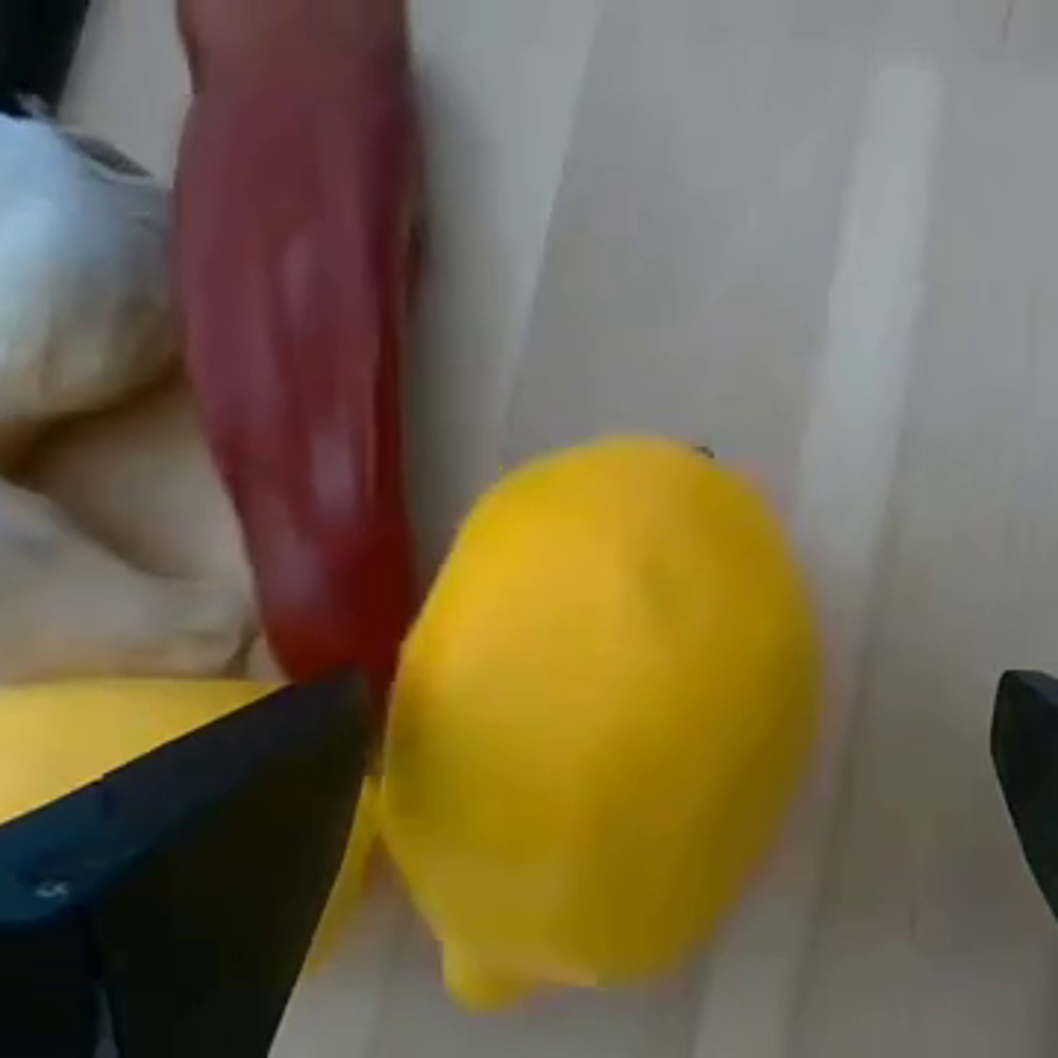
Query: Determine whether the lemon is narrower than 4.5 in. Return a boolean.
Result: true
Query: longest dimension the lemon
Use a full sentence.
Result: Based on the photo, the length of the lemon is estimated at 2.8 in.
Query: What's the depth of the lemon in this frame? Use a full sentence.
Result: The depth of the lemon is 3.8 in.
